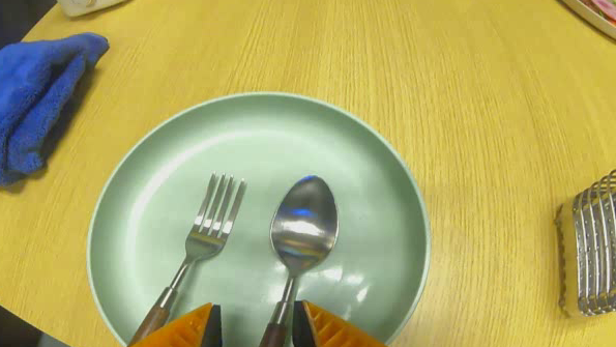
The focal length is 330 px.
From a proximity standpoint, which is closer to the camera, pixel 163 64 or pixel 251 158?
pixel 251 158

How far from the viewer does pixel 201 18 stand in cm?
33.2

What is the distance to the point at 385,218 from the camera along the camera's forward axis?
0.645 ft

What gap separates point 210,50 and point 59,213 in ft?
0.74

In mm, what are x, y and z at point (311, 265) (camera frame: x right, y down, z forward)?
(3, 60, 183)

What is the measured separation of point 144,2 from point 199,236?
38.9 cm

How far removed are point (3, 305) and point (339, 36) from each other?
1.388 ft

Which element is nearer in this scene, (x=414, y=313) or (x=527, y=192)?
(x=414, y=313)

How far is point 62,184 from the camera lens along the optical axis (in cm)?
22.5

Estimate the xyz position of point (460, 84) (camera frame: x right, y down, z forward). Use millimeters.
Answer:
(138, -88, 264)

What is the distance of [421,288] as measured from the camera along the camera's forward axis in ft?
0.53

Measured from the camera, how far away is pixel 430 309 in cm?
17.4

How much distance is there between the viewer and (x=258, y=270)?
0.19 meters

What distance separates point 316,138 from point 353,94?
0.219 feet

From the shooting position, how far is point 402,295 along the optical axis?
0.549 feet

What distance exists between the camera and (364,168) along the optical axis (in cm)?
21.0

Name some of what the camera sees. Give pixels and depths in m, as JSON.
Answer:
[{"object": "spoon", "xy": [301, 227], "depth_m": 0.185}, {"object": "folded blue towel", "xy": [20, 105], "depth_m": 0.187}, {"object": "pale green plate", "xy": [252, 126], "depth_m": 0.232}, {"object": "fork", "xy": [201, 243], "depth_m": 0.195}, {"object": "round wooden table", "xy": [480, 88], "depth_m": 0.261}]

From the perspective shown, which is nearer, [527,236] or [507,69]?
[527,236]
